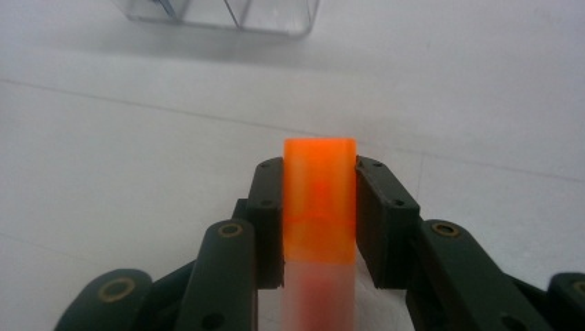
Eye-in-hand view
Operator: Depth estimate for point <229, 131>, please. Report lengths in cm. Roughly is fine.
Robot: Point <229, 131> sits about 16 centimetres away.
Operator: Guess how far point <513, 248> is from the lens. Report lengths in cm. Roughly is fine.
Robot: Looks like 13 centimetres.
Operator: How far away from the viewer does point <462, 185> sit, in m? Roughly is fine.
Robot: 0.14 metres.
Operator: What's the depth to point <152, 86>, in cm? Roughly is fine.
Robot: Approximately 18 centimetres.
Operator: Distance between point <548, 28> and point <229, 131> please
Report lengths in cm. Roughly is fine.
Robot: approx 17 centimetres
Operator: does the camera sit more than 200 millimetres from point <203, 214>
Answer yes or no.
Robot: No
